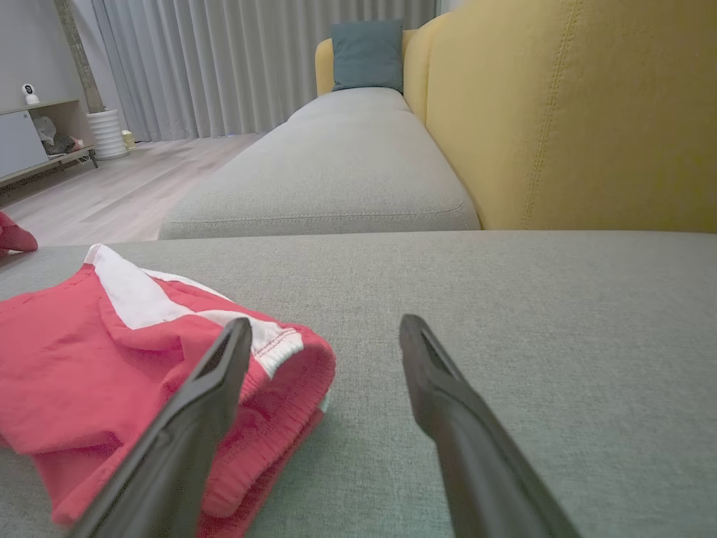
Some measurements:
Question: How far off is the garment at pixel (89, 365) from whoever took this picture?
Answer: 186 millimetres

Question: Compared with the cushion at pixel (367, 57), is the spot at (415, 329) closer to the camera? Write 1 for yes and 0 for no.
Answer: 1

Question: Tell me the distance from the camera to the spot at (575, 395).
Answer: 198 millimetres

Question: How much distance separates the camera from the spot at (582, 25)?
Answer: 434 millimetres

Question: From where this photo was taken, how far away is the spot at (337, 189)?
Answer: 633 millimetres

Question: What is the depth separation between the spot at (346, 49) and the spot at (275, 26), the farther of the two?
Answer: 765 millimetres

Question: What is the depth value of the spot at (59, 379)?
Answer: 172 millimetres

Question: If you stretched a string from the garment at pixel (89, 365) straight to the spot at (275, 26), how long would it be?
Answer: 3826 millimetres

